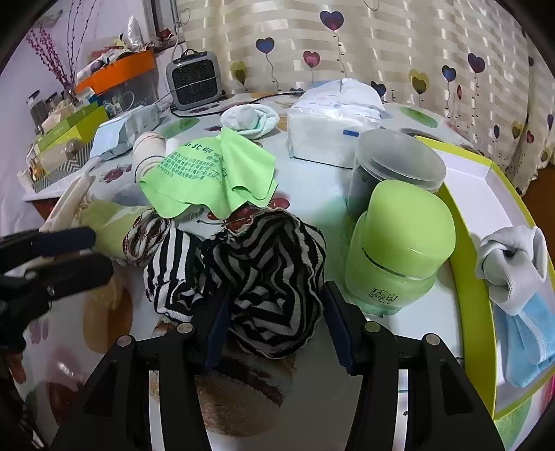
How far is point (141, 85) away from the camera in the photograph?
0.467 metres

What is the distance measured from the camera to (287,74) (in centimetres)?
43.6

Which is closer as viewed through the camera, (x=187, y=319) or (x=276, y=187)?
(x=187, y=319)

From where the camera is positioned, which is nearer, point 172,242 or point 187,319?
point 187,319

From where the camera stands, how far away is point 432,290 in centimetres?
11.7

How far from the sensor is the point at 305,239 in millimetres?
108

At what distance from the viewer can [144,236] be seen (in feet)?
0.421

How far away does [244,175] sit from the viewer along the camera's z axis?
0.164 meters

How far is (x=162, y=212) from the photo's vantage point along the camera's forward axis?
14.2cm

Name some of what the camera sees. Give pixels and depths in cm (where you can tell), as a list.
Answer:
- grey sock (510,267)
- bright green cloth (208,173): 14.7 cm
- heater (194,80): 35.4 cm
- balled black-and-white striped sock (271,271): 10.6 cm
- blue mask (524,340)
- green jar (399,250): 7.6 cm

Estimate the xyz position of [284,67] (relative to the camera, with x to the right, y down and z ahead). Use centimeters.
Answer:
(2.2, -41.6, 42.1)

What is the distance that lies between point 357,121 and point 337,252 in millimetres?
117

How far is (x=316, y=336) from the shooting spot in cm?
11.0

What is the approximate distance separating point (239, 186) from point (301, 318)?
10.3cm

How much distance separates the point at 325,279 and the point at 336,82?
0.214 m

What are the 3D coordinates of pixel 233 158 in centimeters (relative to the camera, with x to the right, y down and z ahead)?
(-3.5, -6.1, 16.6)

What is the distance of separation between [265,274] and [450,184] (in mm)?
236

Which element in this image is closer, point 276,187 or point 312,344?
point 312,344
